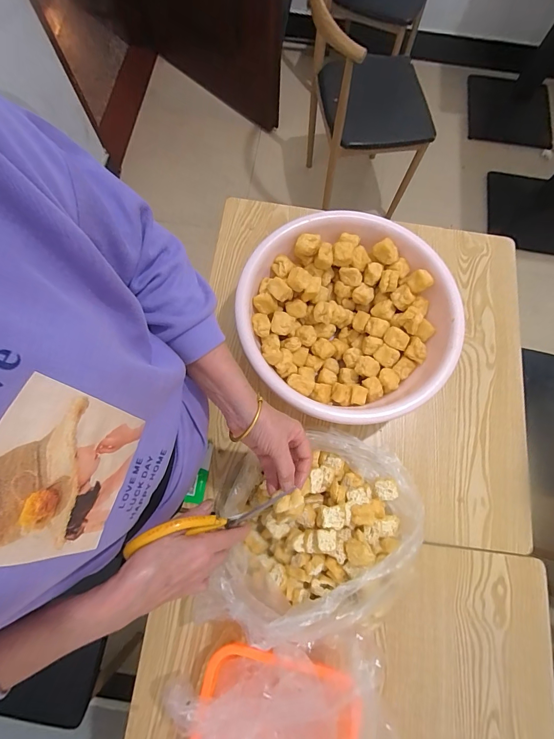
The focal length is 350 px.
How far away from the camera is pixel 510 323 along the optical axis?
69.0 centimetres

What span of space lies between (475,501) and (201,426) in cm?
46.7

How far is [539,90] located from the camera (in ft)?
5.732

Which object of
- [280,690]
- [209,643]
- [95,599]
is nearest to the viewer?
[95,599]

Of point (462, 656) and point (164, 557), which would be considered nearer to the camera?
point (164, 557)

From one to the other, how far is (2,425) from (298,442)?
305 mm

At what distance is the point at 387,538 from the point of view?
1.690 feet

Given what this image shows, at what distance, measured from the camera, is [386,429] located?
62.6 centimetres

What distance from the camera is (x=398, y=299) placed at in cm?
58.2

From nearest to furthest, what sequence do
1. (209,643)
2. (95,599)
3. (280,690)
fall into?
(95,599), (280,690), (209,643)

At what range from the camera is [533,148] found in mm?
1663

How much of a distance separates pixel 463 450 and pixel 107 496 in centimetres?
56.6

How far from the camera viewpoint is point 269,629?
1.301 ft

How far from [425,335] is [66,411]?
1.685 feet

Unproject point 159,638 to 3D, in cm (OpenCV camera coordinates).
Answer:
(-17.0, 38.7, 51.2)

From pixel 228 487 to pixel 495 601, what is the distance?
443 mm

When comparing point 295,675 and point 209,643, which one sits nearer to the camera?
point 295,675

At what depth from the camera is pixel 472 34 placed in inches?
68.94

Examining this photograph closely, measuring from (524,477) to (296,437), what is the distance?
0.431 metres

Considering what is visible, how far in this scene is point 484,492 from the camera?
586mm

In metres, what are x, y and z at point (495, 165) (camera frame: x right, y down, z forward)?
(1.058, -0.989, 1.721)

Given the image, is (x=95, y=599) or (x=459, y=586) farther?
(x=459, y=586)

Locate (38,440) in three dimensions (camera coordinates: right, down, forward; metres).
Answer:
(-0.144, 0.043, 0.215)
